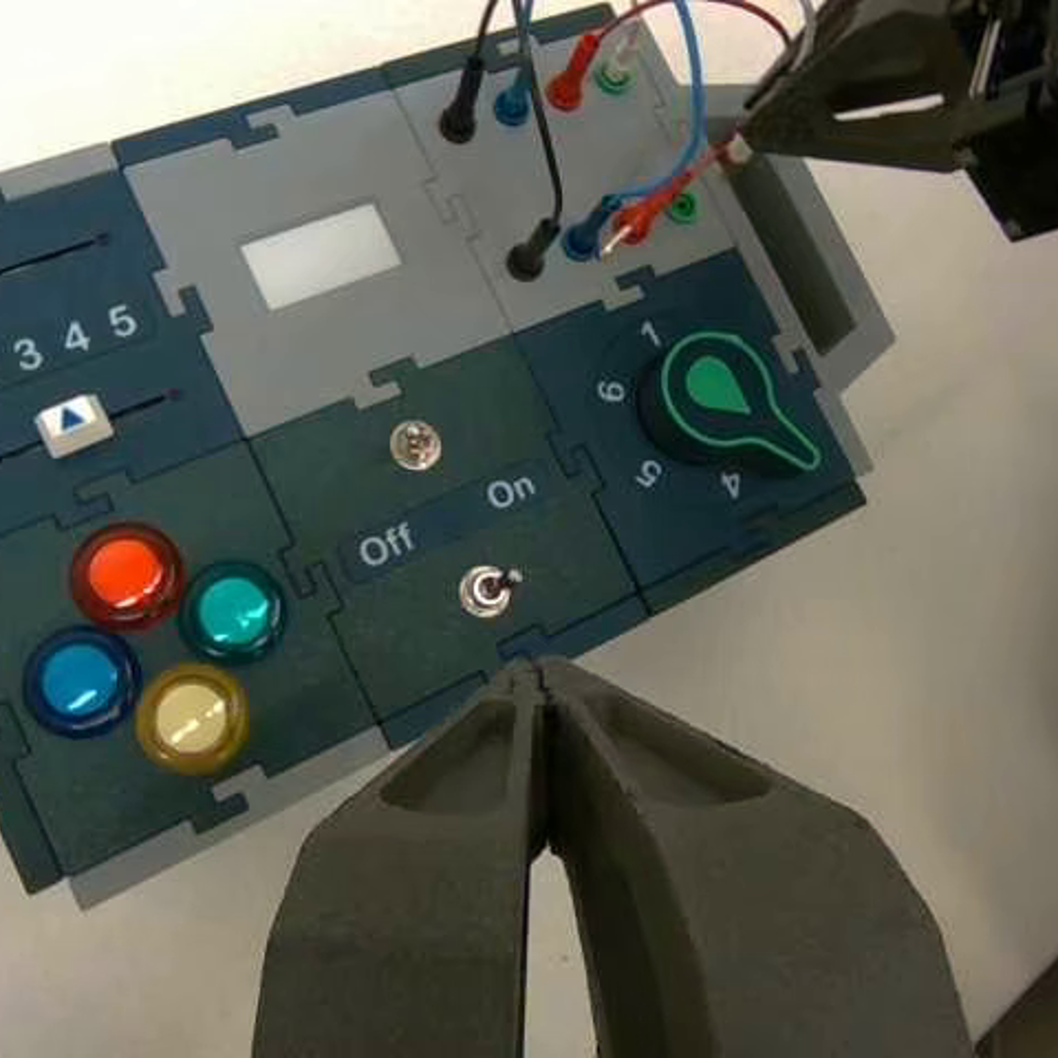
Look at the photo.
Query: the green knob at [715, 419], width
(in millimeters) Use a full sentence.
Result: Width-wise, the green knob at [715, 419] comes in at 44 millimeters.
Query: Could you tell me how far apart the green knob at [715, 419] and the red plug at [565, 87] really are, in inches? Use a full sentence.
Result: Measured point to point, the green knob at [715, 419] and the red plug at [565, 87] are 5.4 inches apart.
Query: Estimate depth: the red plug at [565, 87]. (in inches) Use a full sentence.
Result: The range from the camera to the red plug at [565, 87] is 13.7 inches.
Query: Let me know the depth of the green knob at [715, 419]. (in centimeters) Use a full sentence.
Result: The distance from the camera to the green knob at [715, 419] is 32.2 centimeters.
